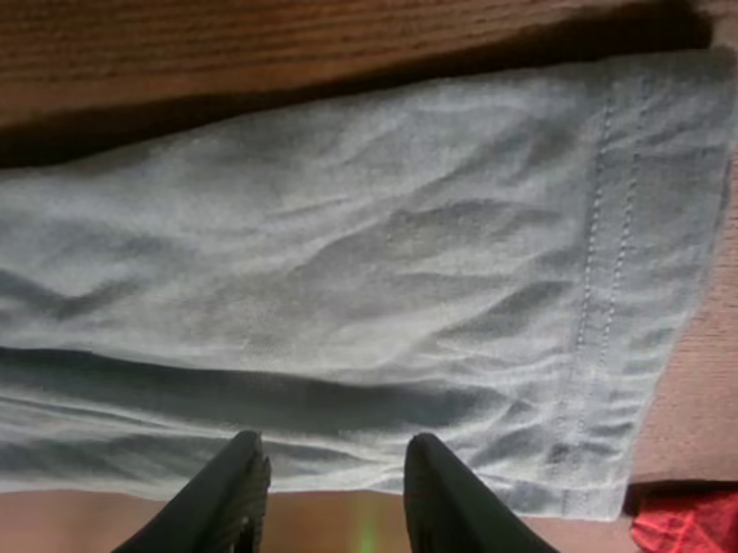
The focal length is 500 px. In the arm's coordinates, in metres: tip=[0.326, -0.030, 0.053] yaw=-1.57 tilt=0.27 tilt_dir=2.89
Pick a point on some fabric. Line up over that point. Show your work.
Fabric: at (346, 274)
Going straight down, the gripper lands at: (348, 276)
Error right in the image ~ 0.000 m
Error up in the image ~ 0.001 m
Image right, in the arm's axes = (cos(yaw), sin(yaw)) = (cos(-1.57), sin(-1.57)) = (0.001, -1.000)
Image up, in the arm's axes = (-sin(yaw), cos(yaw)) = (1.000, 0.001)
Move = error right * image right + error up * image up = 0.000 * (0.001, -1.000) + 0.001 * (1.000, 0.001) = (0.001, 0.000) m
Goal = tip + move = (0.326, -0.030) + (0.001, 0.000) = (0.327, -0.030) m
Distance to move = sqrt(0.001**2 + 0.000**2) = 0.001 m
Already lined up (within 0.02 m)? 0.001 < 0.02, so yes
